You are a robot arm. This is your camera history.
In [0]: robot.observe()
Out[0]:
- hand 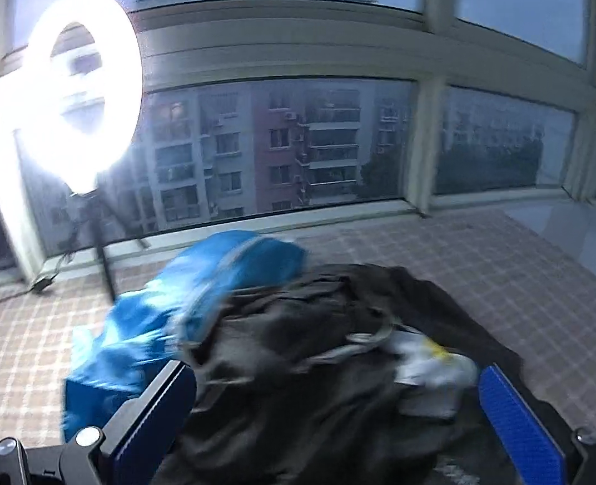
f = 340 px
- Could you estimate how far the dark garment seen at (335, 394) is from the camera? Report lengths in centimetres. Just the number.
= 25.4
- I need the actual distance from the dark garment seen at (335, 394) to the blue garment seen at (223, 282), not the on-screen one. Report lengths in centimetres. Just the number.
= 17.1
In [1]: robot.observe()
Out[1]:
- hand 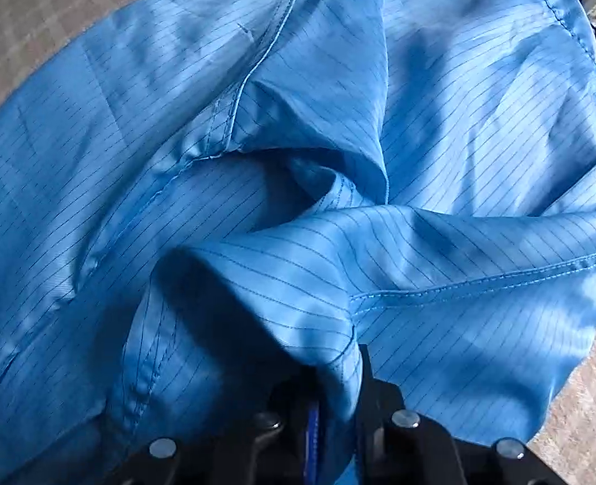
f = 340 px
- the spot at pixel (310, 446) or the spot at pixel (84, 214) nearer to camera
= spot at pixel (310, 446)
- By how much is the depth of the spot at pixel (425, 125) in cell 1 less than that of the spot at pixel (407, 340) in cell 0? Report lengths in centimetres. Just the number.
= 19.7
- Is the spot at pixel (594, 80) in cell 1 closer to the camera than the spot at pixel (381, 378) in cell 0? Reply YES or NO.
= YES
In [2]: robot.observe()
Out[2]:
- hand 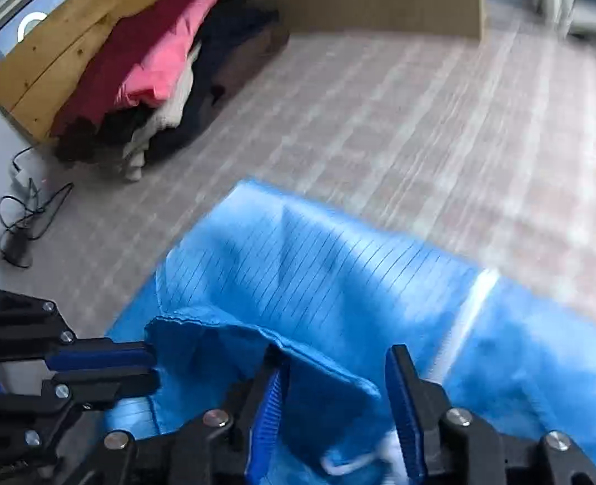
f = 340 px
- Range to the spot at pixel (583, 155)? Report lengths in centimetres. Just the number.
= 20.9
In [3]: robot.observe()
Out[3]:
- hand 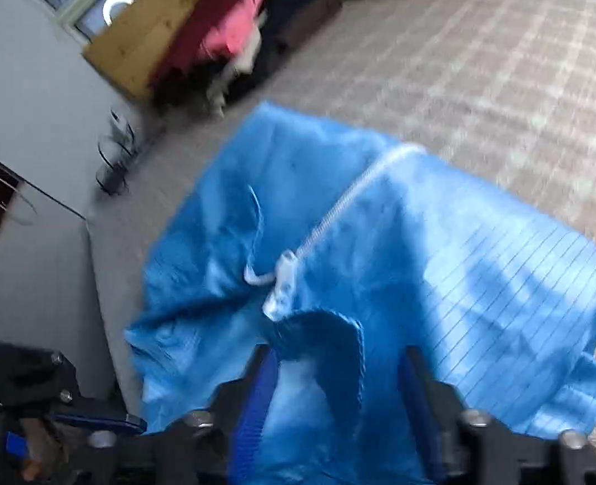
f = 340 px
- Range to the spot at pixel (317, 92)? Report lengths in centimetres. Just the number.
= 39.4
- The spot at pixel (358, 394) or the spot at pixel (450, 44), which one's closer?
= spot at pixel (358, 394)
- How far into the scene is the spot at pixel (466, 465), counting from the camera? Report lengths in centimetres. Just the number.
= 5.6
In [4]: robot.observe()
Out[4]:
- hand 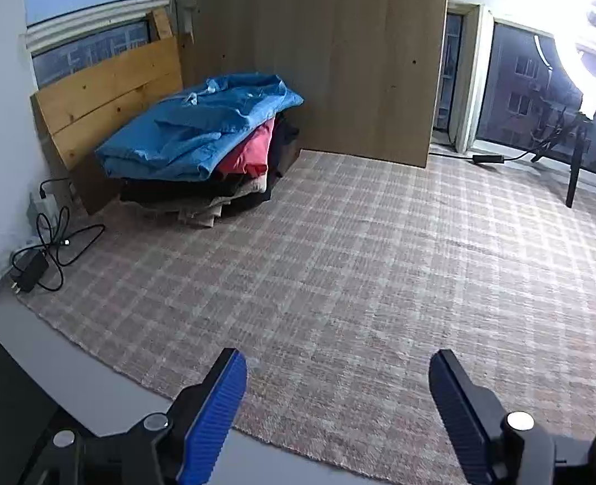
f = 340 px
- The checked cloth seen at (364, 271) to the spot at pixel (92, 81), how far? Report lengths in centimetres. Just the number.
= 67.0
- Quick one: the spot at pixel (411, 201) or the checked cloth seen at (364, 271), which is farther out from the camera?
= spot at pixel (411, 201)
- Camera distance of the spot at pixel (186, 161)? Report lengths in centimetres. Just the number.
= 45.9
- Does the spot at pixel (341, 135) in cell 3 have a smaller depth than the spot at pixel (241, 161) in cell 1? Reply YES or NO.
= NO
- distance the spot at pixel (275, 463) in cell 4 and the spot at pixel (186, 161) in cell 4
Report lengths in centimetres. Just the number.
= 39.3
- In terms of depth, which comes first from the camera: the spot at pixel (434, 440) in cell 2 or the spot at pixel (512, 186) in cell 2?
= spot at pixel (434, 440) in cell 2
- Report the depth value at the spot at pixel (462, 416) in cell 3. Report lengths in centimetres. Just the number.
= 6.8
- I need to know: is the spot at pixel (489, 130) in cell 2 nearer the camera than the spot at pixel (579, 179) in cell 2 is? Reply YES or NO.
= NO
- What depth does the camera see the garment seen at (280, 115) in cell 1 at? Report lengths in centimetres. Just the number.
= 11.4
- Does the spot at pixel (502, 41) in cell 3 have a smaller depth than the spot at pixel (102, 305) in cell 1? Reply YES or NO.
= NO
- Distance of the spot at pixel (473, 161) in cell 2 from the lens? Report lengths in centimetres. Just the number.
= 24.9
